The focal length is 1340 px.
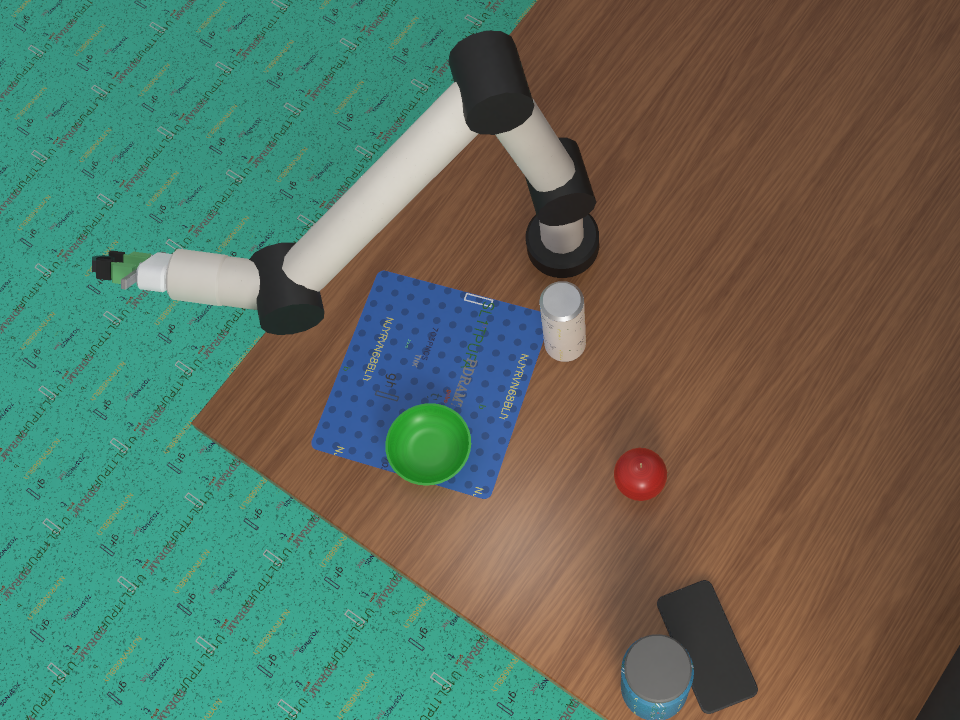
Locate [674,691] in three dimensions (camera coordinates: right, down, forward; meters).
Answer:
(0.204, 0.348, 1.408)

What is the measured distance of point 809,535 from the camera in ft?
5.228

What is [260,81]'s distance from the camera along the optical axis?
106.92 inches

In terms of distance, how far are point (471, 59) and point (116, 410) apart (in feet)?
4.403

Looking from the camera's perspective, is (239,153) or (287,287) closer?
(287,287)

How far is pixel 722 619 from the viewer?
1557 mm

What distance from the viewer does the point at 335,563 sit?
2.318m

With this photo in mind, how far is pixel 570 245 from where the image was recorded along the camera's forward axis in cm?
171.0

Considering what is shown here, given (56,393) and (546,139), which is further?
(56,393)

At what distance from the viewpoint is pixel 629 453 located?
160.0cm

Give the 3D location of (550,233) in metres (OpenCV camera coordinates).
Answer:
(0.089, -0.159, 1.683)

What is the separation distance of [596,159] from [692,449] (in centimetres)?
42.9

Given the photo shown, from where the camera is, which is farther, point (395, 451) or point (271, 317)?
point (395, 451)

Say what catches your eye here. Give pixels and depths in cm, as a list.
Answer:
- phone (708, 646): 154.7 cm
- can (563, 321): 158.6 cm

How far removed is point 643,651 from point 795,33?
0.918m

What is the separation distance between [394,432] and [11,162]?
1410 mm

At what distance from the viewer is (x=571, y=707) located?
2190 millimetres

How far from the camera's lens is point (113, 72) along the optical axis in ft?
9.047
